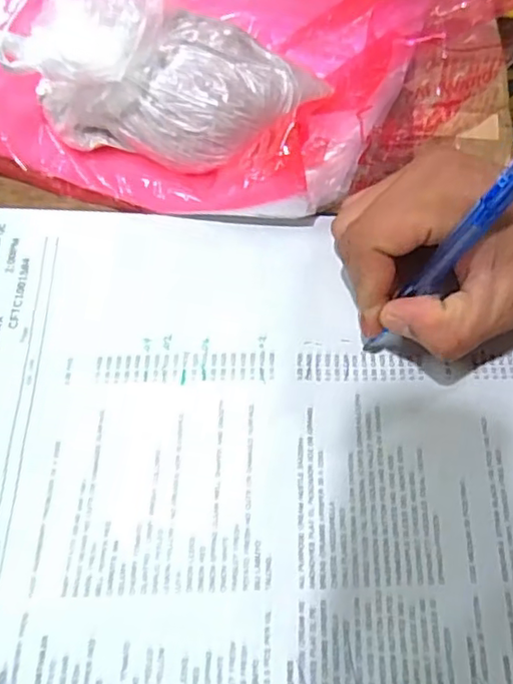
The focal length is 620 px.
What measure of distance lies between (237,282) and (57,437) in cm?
10.0

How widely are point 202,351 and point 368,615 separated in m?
0.125

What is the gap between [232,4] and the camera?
1.095 feet

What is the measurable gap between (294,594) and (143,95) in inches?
8.73

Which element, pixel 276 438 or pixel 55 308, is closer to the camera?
pixel 276 438

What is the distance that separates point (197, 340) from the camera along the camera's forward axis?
0.926 feet

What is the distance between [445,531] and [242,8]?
0.942 ft

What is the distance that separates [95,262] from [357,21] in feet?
0.614

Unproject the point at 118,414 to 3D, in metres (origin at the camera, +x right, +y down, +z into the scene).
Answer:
(-0.056, 0.029, 0.275)

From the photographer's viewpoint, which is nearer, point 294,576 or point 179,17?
point 294,576

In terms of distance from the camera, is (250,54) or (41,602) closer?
(41,602)

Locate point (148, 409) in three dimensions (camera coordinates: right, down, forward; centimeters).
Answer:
(-4.4, 2.7, 27.4)

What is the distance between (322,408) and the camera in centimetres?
27.0

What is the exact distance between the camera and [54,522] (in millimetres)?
262

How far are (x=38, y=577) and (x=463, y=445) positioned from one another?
0.569 feet

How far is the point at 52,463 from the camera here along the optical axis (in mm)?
272

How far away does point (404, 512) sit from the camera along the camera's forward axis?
0.253m

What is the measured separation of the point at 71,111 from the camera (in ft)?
0.987

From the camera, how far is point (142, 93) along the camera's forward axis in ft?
0.931

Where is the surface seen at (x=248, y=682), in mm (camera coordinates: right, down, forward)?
(-1, 119, 236)

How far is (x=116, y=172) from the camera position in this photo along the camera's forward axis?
31.0cm
